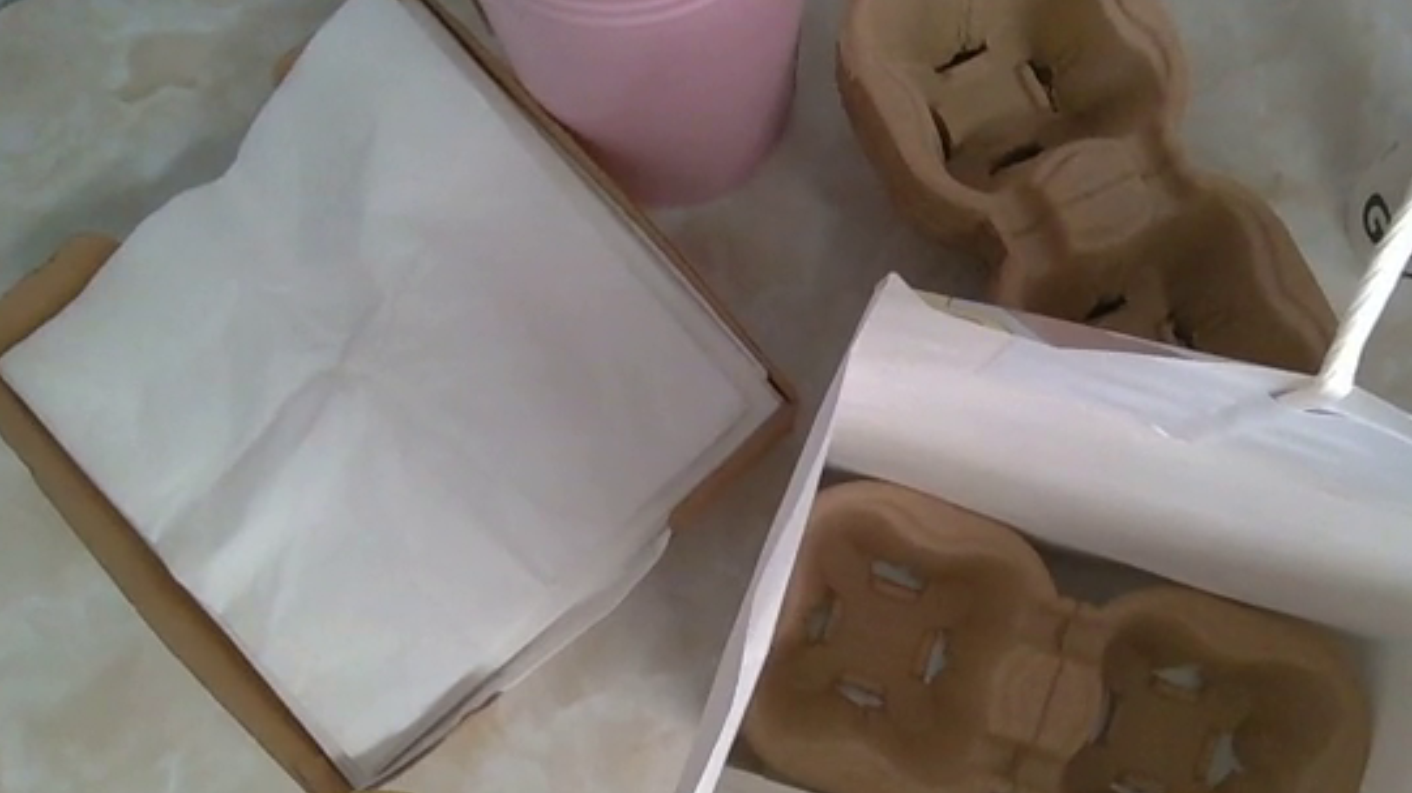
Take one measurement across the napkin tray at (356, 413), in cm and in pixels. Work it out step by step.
Real size ≈ 21.3 cm
Opposite edges: (136, 605), (610, 188)
Apparent size = √((610 - 136)² + (605 - 188)²) = 631 px
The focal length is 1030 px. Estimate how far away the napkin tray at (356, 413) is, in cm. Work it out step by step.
Depth = focal length × real size / apparent size = 1030 × 21.3 / 631 = 34.8 cm
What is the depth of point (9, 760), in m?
0.383
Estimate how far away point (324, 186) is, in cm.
35.3
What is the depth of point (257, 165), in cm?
36.2
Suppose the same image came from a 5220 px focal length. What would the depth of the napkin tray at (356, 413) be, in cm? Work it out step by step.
Depth = focal length × real size / apparent size = 5220 × 21.3 / 631 = 176.2 cm
